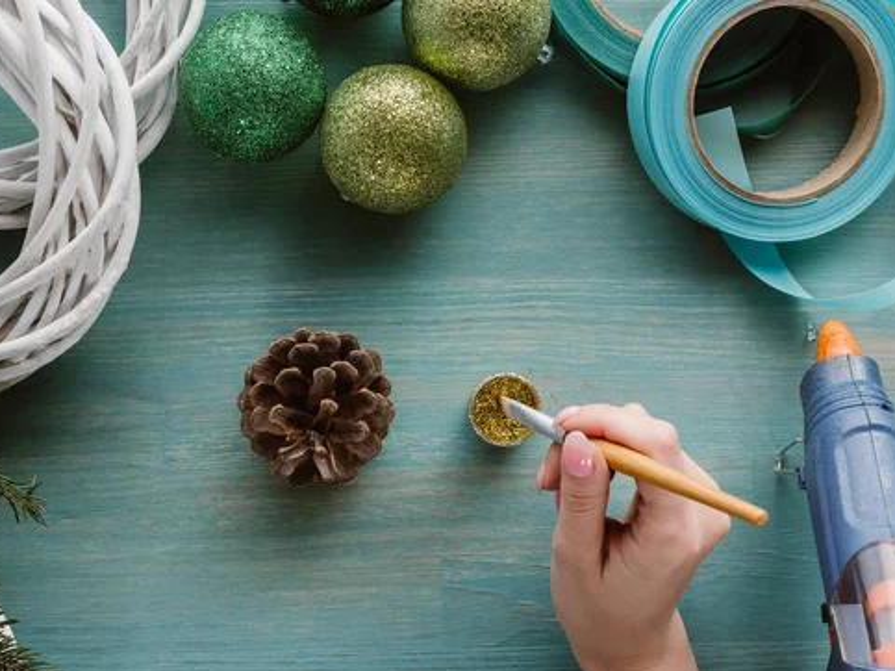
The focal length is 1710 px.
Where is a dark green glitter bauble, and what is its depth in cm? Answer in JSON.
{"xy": [252, 86], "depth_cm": 66.9}
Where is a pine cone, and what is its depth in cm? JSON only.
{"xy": [317, 406], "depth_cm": 69.5}
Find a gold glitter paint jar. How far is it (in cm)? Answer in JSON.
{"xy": [495, 416], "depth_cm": 73.2}
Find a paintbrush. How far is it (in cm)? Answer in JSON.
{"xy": [640, 466], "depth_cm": 61.5}
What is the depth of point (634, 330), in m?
0.75
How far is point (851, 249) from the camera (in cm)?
75.4
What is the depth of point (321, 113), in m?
0.70
